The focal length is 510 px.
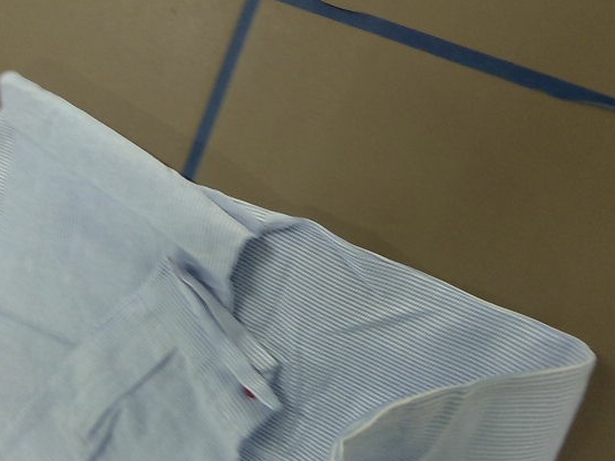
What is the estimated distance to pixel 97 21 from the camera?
0.355 m

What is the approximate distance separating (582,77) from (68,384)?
14.77 inches

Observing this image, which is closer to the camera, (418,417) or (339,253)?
(418,417)

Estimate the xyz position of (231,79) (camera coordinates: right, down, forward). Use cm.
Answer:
(-4.9, -9.7, 32.9)

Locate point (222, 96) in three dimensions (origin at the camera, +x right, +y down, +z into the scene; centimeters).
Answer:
(-5.5, -8.7, 33.1)

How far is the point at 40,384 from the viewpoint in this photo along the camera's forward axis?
0.368 m

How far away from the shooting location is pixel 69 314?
360 mm

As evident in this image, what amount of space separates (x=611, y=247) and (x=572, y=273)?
2.3 cm

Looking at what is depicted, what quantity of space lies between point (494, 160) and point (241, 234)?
15.1cm

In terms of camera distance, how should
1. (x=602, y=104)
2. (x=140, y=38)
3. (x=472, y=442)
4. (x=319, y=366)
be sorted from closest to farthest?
(x=472, y=442) → (x=602, y=104) → (x=319, y=366) → (x=140, y=38)

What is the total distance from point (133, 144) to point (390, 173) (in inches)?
6.73

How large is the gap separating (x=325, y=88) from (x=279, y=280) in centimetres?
12.1

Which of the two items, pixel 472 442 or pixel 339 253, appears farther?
pixel 339 253

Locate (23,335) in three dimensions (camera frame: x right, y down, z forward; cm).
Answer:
(-20.7, 7.7, 37.1)

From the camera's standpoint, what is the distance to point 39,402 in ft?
1.205

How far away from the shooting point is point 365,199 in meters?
0.308

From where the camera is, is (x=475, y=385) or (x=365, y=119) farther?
(x=365, y=119)

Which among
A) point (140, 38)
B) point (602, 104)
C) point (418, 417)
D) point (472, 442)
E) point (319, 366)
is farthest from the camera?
point (140, 38)

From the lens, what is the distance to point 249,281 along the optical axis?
1.065ft

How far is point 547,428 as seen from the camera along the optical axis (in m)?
0.258

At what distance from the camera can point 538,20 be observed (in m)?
0.281

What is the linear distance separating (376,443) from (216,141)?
20.9cm

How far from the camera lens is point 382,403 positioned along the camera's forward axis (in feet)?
0.999
